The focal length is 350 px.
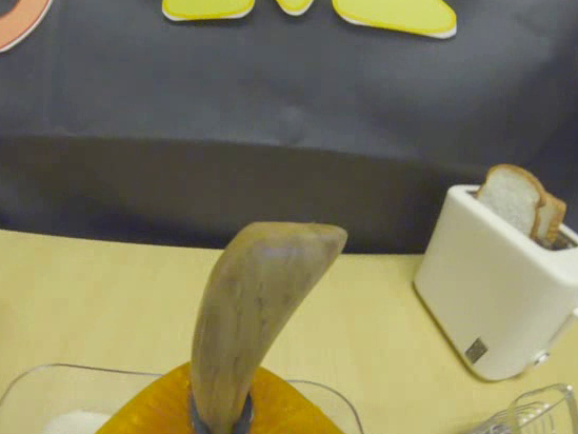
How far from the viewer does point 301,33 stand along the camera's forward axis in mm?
353

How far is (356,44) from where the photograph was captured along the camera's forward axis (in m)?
0.352

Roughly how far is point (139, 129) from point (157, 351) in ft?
1.025

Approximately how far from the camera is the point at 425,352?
0.330m

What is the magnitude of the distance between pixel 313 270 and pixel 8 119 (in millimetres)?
580

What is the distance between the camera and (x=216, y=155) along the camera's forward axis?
0.427m

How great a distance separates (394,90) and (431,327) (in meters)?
0.311

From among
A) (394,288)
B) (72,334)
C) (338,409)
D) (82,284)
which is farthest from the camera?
(394,288)

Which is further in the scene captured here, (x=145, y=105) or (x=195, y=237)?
(x=195, y=237)

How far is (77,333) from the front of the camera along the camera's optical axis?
11.61 inches

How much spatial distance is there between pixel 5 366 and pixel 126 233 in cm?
32.1

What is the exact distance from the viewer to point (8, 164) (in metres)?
0.445

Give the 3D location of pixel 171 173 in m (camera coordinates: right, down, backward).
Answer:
(-0.156, -0.069, -0.445)

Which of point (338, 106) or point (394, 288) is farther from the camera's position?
point (394, 288)

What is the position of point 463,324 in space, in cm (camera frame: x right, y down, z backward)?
(19.6, 12.4, -32.5)

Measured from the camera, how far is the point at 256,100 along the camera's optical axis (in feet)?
1.283

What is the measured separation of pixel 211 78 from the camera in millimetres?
382

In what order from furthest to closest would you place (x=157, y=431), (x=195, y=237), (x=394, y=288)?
(x=195, y=237), (x=394, y=288), (x=157, y=431)

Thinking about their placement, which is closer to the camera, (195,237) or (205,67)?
(205,67)

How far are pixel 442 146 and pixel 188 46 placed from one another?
337mm

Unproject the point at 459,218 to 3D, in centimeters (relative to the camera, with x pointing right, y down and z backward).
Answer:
(19.2, -0.1, -35.3)

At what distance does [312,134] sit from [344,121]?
0.043m

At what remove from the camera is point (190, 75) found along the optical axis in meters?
0.380
